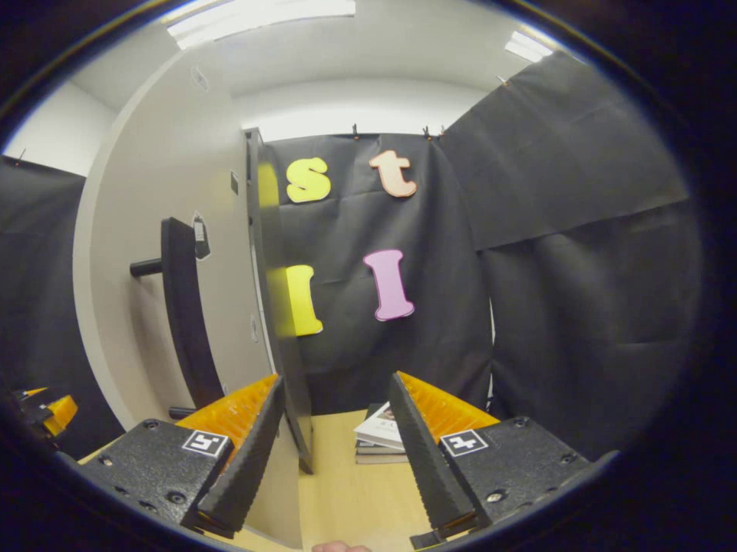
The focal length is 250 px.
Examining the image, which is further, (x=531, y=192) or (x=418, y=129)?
(x=418, y=129)

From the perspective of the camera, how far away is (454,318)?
3.135ft

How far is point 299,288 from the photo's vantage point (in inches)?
34.85

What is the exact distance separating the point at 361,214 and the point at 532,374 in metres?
1.02

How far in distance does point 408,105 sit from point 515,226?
112.5 cm

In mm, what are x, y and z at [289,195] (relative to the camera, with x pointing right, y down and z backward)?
(-317, -382, -927)

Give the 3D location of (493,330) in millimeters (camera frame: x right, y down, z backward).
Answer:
(560, 266, -961)

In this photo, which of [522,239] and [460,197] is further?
[460,197]

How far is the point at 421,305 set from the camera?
0.95m

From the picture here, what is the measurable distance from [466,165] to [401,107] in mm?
688

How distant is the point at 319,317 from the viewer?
890 millimetres

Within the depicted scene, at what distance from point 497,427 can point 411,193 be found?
1.08 metres

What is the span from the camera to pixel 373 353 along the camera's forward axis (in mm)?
905

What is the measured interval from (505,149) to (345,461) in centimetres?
132.0

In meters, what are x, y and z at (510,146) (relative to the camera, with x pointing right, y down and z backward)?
(0.575, -0.565, -0.704)

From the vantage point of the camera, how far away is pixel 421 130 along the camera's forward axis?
115.5 centimetres

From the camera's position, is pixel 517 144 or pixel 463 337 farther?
pixel 463 337

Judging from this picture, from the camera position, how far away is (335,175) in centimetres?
99.9

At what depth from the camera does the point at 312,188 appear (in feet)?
3.14

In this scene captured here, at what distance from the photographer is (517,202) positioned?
758mm

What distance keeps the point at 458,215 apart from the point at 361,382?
908 mm
